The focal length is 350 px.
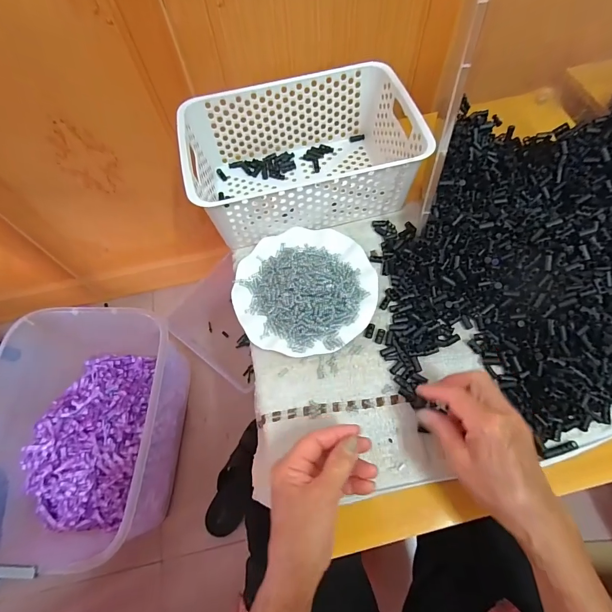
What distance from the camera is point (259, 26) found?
519 millimetres

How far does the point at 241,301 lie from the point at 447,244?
0.273 metres

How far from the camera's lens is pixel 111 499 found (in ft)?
2.507

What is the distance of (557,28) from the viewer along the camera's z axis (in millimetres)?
502

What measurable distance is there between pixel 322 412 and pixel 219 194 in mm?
365

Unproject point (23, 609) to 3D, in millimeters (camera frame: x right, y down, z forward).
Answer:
(-613, 658, 768)

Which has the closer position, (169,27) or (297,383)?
(297,383)

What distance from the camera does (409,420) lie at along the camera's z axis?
0.401 meters

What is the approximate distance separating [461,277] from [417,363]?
127mm

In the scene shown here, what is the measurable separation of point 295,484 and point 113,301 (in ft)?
3.120

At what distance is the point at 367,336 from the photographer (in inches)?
17.59

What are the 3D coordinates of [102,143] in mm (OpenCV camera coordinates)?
(-361, -289, 629)

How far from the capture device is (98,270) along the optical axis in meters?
0.887

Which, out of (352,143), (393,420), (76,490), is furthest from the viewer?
(76,490)

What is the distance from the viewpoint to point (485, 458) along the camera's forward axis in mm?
290

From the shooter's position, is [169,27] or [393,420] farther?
[169,27]

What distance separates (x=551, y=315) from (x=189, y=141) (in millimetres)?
509

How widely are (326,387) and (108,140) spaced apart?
580mm

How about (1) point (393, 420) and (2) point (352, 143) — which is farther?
(2) point (352, 143)

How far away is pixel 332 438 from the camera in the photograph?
13.45 inches

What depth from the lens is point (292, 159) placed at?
1.918 ft

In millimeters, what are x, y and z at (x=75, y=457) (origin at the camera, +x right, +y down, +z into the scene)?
(-500, 329, 768)

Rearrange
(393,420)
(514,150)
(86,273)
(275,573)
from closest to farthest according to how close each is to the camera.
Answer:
1. (275,573)
2. (393,420)
3. (514,150)
4. (86,273)
